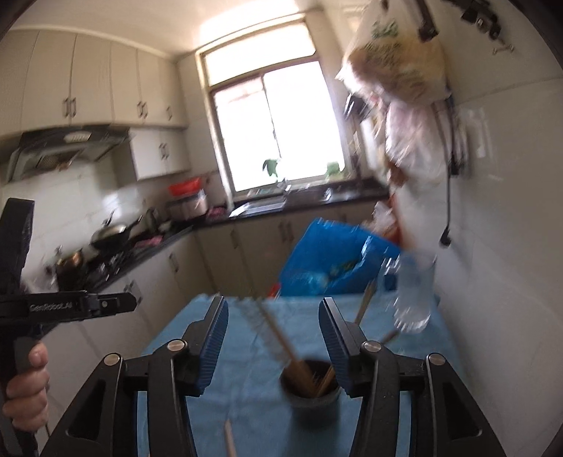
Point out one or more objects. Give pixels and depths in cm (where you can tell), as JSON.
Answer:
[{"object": "clear plastic bottle", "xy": [413, 294]}, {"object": "blue cloth", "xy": [239, 371], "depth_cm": 37.6}, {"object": "dark round cup", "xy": [311, 390], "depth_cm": 24.9}, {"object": "wok", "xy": [114, 235], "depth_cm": 112.1}, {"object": "blue bag", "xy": [335, 260], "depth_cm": 82.6}]

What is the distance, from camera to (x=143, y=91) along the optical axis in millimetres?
1375

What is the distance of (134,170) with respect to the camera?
143.1 centimetres

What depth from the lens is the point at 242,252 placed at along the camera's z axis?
167.1 cm

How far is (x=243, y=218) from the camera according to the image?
1577 millimetres

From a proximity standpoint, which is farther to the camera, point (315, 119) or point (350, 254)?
point (315, 119)

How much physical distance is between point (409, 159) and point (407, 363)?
614 mm

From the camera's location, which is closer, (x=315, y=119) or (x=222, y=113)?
(x=315, y=119)

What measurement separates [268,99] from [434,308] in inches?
81.89

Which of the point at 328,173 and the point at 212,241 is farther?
the point at 328,173

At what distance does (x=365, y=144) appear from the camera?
159.4cm

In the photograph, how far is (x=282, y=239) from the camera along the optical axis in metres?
1.56

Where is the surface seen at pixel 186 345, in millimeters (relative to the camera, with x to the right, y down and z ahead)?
(-35, 43, 71)

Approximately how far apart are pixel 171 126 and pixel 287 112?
3.551 ft

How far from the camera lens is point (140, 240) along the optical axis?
153.8cm

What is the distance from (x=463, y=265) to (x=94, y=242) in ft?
5.78

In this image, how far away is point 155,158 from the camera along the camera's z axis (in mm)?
1634

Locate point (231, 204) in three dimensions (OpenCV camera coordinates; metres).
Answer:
(-0.431, -0.211, 1.917)
